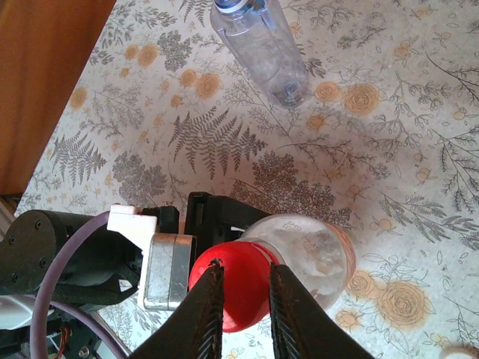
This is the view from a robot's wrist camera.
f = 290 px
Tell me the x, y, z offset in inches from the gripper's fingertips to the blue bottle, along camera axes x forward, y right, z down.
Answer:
(6.0, 0.6, -5.9)
